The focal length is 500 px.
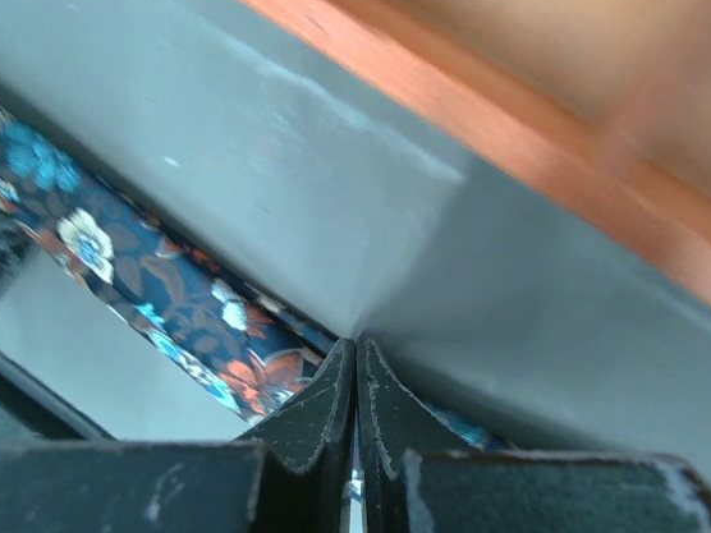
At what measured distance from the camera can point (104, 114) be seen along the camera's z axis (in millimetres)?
161

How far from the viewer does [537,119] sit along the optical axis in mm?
73

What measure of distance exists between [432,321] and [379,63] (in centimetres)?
8.2

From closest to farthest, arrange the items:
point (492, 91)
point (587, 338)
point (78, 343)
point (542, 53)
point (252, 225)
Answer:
point (492, 91) → point (542, 53) → point (587, 338) → point (252, 225) → point (78, 343)

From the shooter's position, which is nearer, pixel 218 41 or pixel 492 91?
pixel 492 91

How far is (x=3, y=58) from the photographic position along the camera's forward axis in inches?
6.73

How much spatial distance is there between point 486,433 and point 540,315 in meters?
0.040

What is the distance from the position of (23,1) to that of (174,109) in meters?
0.061

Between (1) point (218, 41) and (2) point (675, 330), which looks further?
(1) point (218, 41)

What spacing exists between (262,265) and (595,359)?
98 mm

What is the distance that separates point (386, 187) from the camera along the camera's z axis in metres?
0.131

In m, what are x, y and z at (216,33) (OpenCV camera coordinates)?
(-0.037, -0.062, 0.135)

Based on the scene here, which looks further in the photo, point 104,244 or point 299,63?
point 104,244

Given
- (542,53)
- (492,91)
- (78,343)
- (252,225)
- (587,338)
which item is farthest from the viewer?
(78,343)

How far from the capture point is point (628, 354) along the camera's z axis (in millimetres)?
119

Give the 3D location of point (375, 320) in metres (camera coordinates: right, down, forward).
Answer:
(0.006, 0.016, 0.146)

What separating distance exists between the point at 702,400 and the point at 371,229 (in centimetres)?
9.2

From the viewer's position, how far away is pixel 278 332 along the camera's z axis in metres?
0.152

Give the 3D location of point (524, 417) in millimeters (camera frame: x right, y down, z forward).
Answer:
(47, 42, 136)

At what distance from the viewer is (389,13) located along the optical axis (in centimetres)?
9.2

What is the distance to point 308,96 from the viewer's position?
0.131 meters

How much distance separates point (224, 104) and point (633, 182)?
0.112 m

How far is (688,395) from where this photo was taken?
0.383ft
